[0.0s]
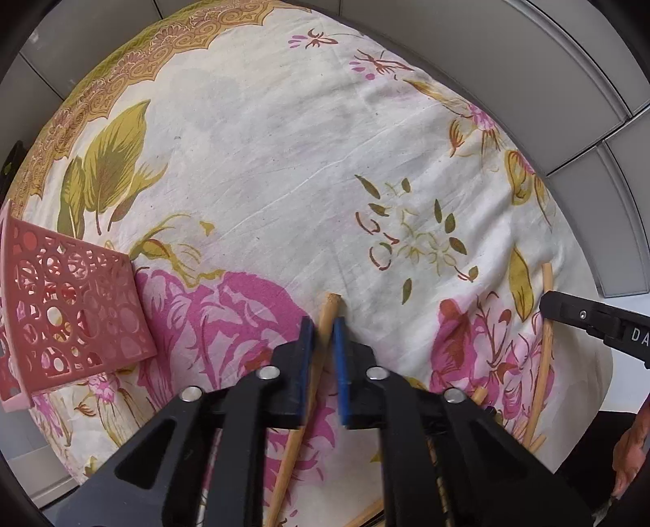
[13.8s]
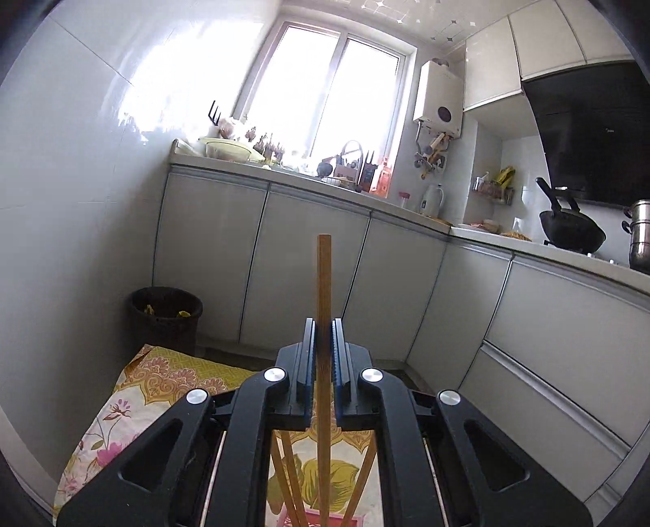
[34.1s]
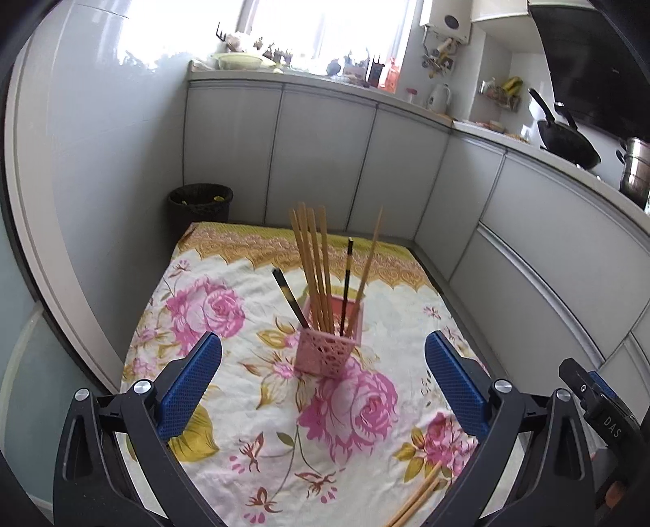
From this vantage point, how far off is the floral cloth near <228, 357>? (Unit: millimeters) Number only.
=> 333
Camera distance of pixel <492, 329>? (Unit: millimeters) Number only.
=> 763
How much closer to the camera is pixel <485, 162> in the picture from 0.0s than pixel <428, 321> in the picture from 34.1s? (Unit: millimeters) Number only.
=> 340
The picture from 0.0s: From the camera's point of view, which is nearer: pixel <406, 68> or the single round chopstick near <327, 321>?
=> single round chopstick near <327, 321>
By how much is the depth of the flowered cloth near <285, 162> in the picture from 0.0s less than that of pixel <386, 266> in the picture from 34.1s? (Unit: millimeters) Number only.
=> 475
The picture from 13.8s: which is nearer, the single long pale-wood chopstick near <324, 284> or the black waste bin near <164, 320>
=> single long pale-wood chopstick
